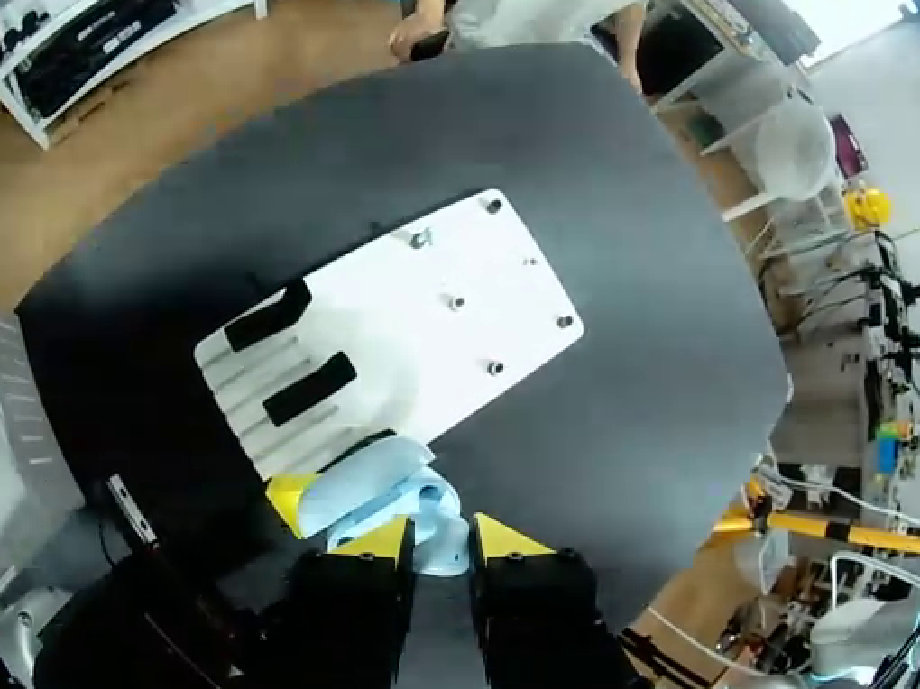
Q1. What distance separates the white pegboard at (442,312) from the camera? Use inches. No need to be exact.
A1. 12 inches, roughly.

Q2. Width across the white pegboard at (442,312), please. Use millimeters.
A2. It's about 159 millimeters across.

